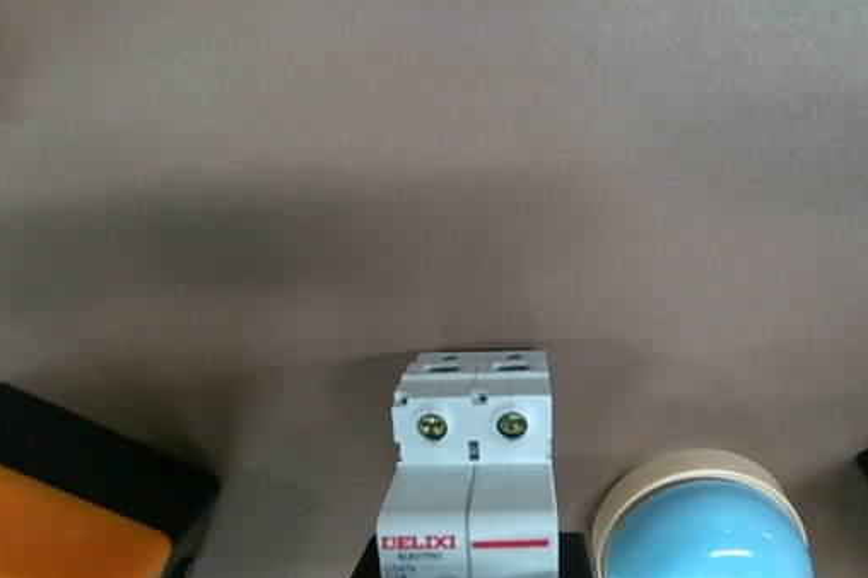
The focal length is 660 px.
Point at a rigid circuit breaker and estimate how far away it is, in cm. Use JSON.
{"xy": [469, 517], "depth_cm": 13.6}
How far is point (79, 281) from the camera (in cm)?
18.9
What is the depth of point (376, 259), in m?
0.185
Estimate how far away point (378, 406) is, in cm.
19.8
